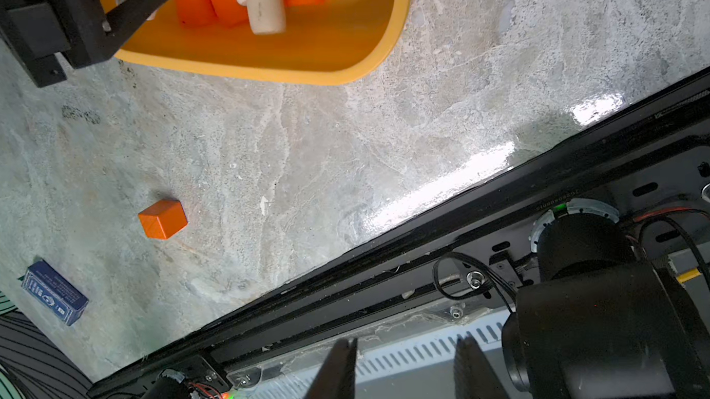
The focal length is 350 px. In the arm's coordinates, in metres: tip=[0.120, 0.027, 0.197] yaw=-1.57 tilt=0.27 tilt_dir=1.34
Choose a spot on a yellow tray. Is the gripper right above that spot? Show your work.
Yellow tray: pixel (373, 4)
Going straight down, the gripper lands at: (465, 127)
Gap right in the picture ≈ -0.071 m
Gap up in the picture ≈ 0.083 m
Picture right, in the arm's axes = (cos(yaw), sin(yaw)) = (cos(-1.57), sin(-1.57)) = (0.001, -1.000)
Picture up, in the arm's axes = (-sin(yaw), cos(yaw)) = (1.000, 0.001)
Move = gap right × picture right + gap up × picture up = -0.071 × (0.001, -1.000) + 0.083 × (1.000, 0.001) = (0.083, 0.071) m
Goal = tip + move = (0.120, 0.027) + (0.083, 0.071) = (0.203, 0.098) m
Distance to move = √(0.083² + 0.071²) = 0.109 m
Lined up (within 0.02 m)? 0.109 ≥ 0.02, so no
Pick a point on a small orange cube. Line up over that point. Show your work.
Small orange cube: pixel (165, 220)
Going straight down, the gripper lands at: (465, 127)
Gap right in the picture ≈ -0.308 m
Gap up in the picture ≈ -0.117 m
Picture right, in the arm's axes = (cos(yaw), sin(yaw)) = (cos(-1.57), sin(-1.57)) = (0.001, -1.000)
Picture up, in the arm's axes = (-sin(yaw), cos(yaw)) = (1.000, 0.001)
Move = gap right × picture right + gap up × picture up = -0.308 × (0.001, -1.000) + (-0.117) × (1.000, 0.001) = (-0.117, 0.308) m
Goal = tip + move = (0.120, 0.027) + (-0.117, 0.308) = (0.003, 0.335) m
Distance to move = √((-0.117)² + 0.308²) = 0.329 m
Already lined up (within 0.02 m)? 0.329 ≥ 0.02, so no
